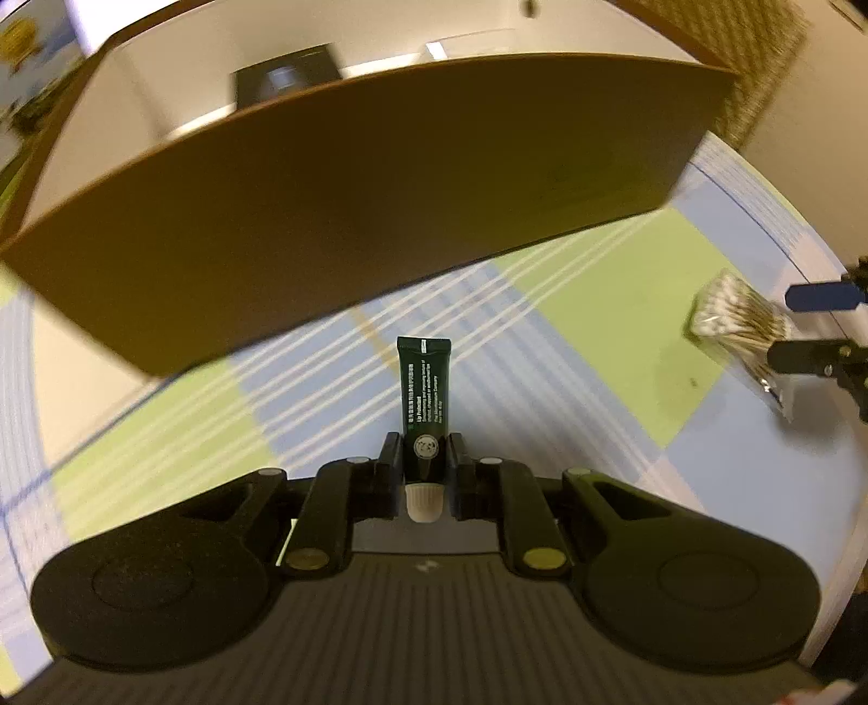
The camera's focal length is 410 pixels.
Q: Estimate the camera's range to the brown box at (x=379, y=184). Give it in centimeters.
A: 13.1 centimeters
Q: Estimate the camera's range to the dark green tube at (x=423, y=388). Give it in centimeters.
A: 15.1 centimeters
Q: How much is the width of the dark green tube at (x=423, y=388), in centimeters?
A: 1.7 centimeters
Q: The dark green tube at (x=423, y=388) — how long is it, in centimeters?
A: 7.1 centimeters
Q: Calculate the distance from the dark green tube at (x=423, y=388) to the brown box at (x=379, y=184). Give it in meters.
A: 0.076 meters
